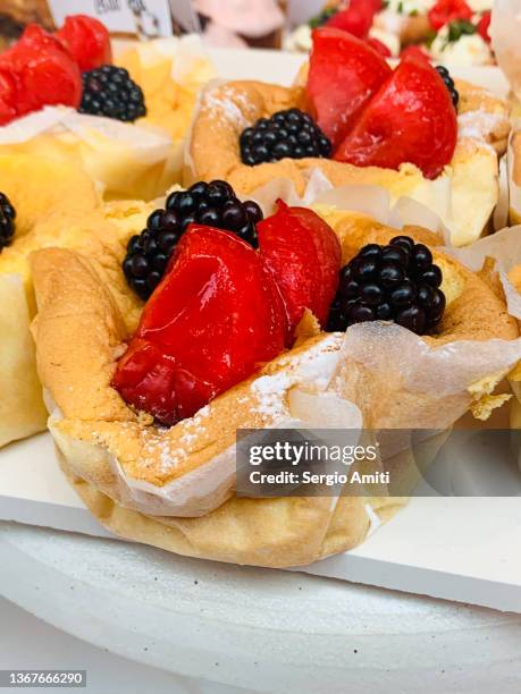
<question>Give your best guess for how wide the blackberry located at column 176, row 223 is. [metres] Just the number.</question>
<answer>0.021</answer>
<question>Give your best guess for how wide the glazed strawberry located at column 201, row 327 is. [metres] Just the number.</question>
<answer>0.024</answer>
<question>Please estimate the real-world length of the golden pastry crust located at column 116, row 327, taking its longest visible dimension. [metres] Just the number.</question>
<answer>0.091</answer>
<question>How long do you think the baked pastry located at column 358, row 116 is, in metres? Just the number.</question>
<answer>0.076</answer>
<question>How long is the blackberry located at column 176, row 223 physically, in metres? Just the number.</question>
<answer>0.030</answer>
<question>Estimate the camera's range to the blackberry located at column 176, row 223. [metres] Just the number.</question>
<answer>0.256</answer>
